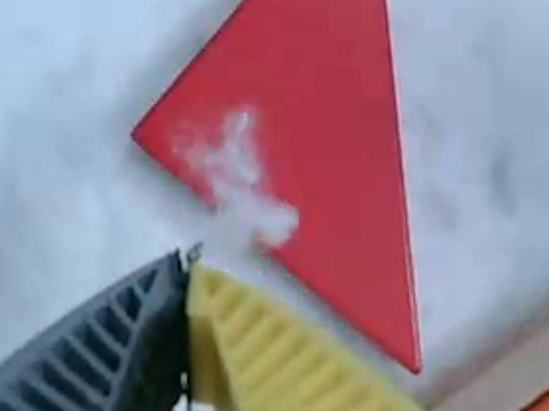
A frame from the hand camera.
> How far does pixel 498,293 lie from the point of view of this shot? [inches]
6.9in
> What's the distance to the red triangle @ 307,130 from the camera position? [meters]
0.166m
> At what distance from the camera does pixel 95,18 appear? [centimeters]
16.9cm
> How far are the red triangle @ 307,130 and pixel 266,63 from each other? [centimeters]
1.5cm
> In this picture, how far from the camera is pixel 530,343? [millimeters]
170mm
